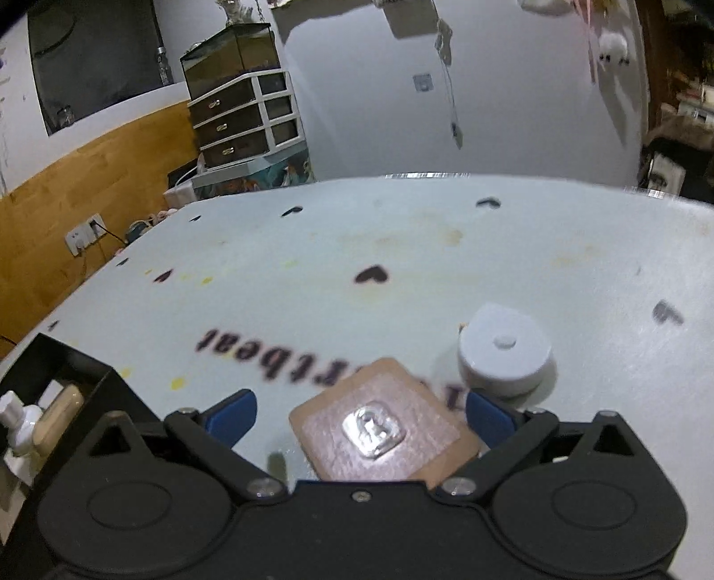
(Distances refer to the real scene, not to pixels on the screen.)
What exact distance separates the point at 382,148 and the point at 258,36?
590 mm

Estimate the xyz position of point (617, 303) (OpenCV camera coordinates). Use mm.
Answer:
(170, -4, 177)

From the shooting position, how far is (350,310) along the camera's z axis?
23.3 centimetres

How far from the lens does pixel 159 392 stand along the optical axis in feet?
0.671

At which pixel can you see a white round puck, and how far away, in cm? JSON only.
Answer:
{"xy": [504, 353], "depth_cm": 15.3}

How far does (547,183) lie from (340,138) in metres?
0.849

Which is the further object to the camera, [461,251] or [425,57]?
[425,57]

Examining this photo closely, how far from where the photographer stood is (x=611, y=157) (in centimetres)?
66.5

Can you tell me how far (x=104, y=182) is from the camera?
864mm

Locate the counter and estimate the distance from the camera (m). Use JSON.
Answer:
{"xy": [402, 268], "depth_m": 0.261}

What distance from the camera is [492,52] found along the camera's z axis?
2.119ft

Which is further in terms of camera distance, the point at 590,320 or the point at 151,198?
the point at 151,198

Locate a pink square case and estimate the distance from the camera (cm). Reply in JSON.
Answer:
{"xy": [384, 435], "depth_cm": 13.5}

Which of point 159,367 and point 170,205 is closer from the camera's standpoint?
point 159,367

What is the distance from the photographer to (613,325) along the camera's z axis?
16.4 cm

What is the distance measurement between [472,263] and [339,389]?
14.8 cm

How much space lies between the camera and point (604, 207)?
0.278m

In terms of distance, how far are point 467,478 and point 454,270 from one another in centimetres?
20.2

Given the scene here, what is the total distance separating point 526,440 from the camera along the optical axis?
0.070m

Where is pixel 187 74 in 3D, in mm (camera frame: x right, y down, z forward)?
(-634, -839, 837)
